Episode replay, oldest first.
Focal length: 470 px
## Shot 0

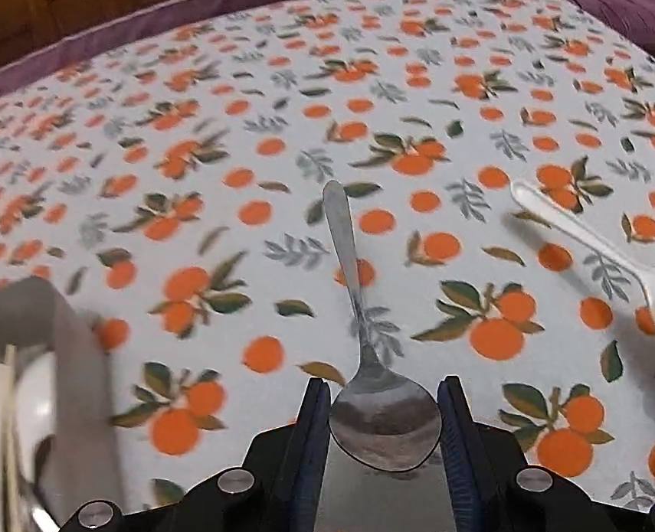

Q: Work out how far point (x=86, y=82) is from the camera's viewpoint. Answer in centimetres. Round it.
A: 49 centimetres
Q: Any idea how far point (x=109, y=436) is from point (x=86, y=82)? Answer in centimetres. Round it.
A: 45 centimetres
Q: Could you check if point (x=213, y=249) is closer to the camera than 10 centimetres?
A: No
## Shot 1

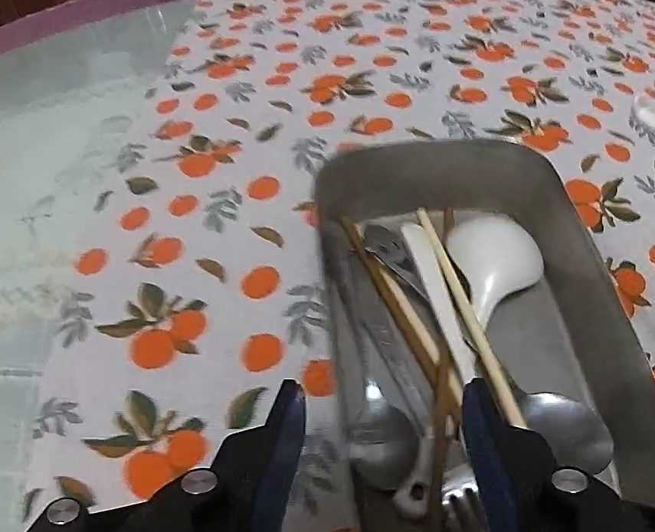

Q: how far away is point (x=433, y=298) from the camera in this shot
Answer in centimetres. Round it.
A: 22 centimetres
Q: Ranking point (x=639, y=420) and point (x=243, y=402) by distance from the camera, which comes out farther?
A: Point (x=243, y=402)
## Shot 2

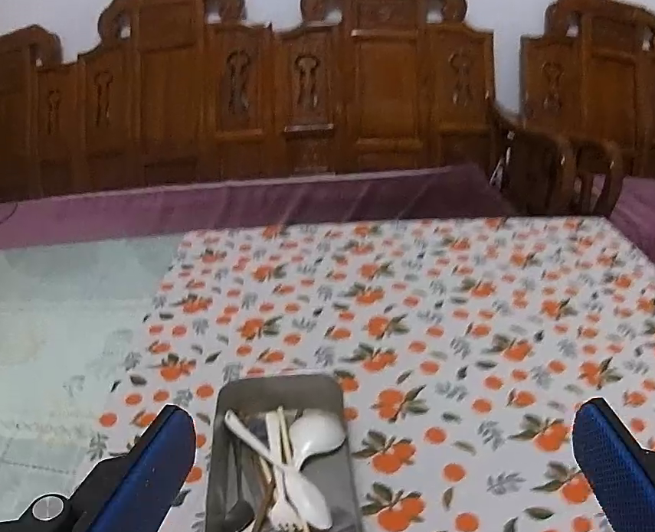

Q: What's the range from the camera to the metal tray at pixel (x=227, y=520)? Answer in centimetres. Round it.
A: 36 centimetres
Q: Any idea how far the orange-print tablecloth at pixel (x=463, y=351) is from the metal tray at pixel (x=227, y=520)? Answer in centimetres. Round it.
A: 34 centimetres
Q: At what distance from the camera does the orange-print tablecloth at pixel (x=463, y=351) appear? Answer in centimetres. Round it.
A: 55 centimetres
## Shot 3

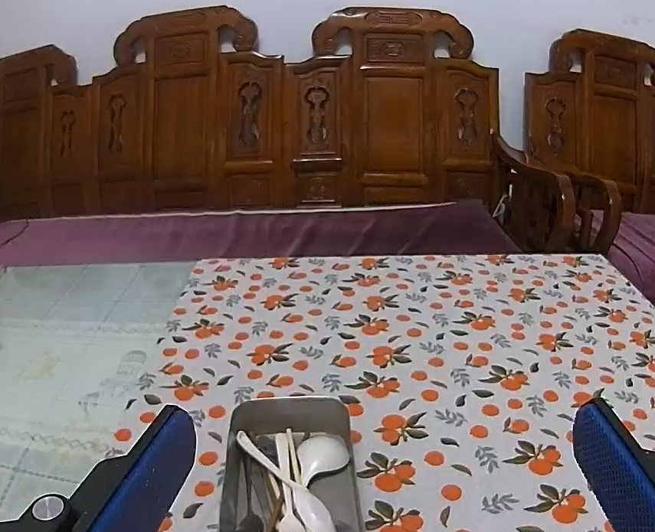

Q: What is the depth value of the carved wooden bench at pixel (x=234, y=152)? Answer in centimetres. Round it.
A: 150 centimetres
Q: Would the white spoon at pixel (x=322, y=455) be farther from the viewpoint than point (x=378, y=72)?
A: No
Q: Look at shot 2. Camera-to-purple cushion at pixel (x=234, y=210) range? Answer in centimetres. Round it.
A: 126 centimetres
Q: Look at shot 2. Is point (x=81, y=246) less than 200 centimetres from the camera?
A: Yes
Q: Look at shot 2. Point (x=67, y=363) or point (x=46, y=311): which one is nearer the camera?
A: Point (x=67, y=363)
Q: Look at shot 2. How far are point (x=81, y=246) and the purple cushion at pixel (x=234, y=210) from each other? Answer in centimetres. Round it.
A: 47 centimetres
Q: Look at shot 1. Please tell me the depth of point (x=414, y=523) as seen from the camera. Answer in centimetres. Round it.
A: 17 centimetres
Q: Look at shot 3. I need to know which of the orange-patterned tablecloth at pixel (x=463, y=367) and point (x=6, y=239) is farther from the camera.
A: Point (x=6, y=239)
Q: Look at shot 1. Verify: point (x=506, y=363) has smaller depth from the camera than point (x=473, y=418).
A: No
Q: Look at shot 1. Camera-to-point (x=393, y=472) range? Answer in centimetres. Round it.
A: 18 centimetres
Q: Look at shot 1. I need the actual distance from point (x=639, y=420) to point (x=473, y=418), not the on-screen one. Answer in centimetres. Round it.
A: 11 centimetres
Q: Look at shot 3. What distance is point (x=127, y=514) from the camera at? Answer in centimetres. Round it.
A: 8 centimetres
